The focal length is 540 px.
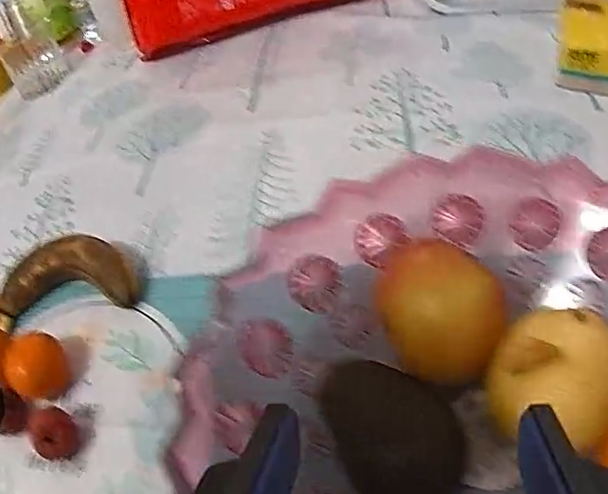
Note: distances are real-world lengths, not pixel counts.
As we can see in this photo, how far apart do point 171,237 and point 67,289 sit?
3.66 inches

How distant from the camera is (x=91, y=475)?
28.0cm

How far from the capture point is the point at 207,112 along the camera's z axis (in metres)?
0.48

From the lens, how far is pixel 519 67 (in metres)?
0.43

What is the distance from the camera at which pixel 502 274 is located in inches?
10.76

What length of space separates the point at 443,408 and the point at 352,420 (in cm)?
3.8

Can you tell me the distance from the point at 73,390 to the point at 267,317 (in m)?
0.16

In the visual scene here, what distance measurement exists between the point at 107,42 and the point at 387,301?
0.62 m

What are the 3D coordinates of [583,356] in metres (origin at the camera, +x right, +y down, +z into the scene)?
(0.113, 0.045, 0.194)

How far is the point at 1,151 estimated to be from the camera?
1.831 feet

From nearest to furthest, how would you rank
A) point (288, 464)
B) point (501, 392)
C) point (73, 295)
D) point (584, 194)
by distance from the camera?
point (288, 464)
point (501, 392)
point (584, 194)
point (73, 295)

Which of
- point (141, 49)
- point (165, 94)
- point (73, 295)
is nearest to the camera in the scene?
point (73, 295)

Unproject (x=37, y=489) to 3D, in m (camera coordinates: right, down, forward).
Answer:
(-0.174, 0.144, 0.281)

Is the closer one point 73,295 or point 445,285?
point 445,285

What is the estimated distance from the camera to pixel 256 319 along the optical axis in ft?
0.84

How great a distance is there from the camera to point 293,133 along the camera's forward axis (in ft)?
1.42

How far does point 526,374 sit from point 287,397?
11.2cm

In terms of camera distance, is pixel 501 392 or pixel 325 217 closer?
pixel 501 392

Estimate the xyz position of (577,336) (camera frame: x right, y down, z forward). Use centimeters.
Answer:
(11.4, 3.7, 20.1)

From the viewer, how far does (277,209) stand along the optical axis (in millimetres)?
379

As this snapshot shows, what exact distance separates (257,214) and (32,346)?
0.592 ft

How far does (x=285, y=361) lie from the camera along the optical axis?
257 millimetres
